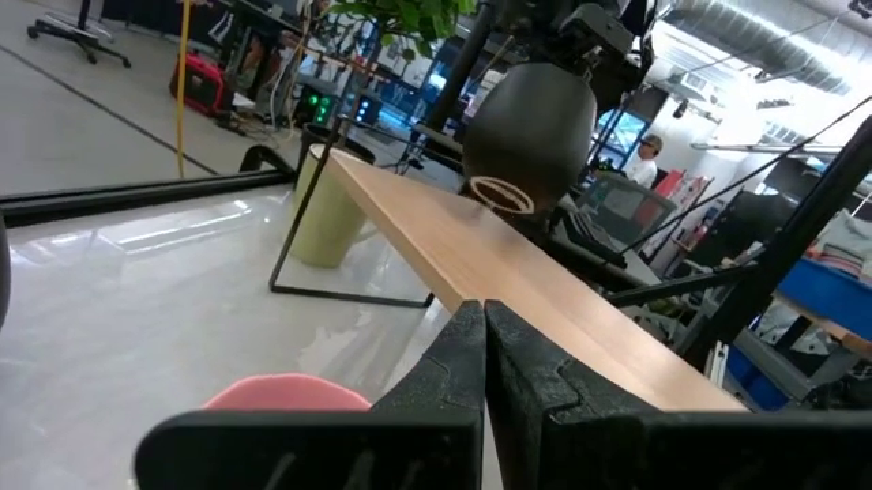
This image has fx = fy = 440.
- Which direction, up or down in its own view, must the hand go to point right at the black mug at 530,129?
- Up.
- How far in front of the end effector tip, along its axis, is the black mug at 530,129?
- 31.6 cm.
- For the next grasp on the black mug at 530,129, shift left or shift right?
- Right.
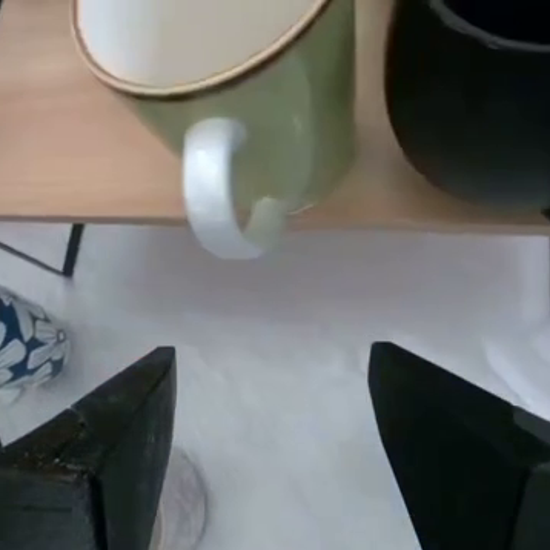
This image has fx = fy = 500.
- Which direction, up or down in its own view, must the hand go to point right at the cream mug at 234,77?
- Up.
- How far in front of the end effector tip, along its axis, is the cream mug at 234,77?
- 5.4 cm.
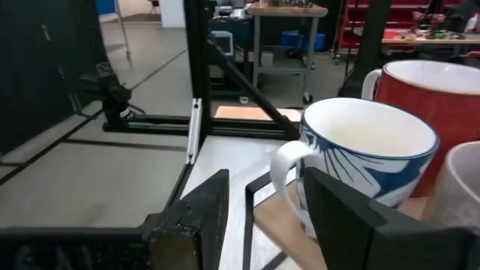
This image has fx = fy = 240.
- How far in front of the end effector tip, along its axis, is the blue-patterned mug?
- 2.6 cm.
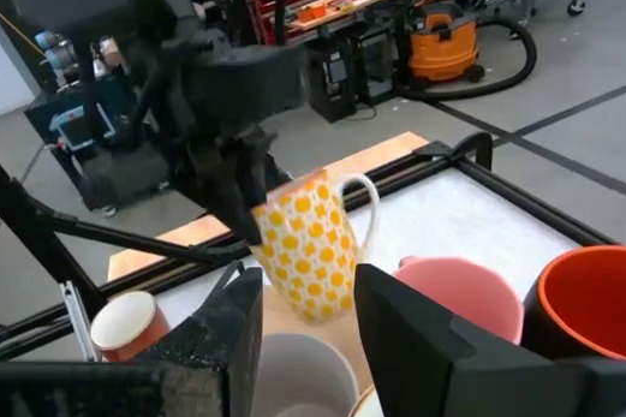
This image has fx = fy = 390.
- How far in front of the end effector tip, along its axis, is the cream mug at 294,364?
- 12.6 cm.
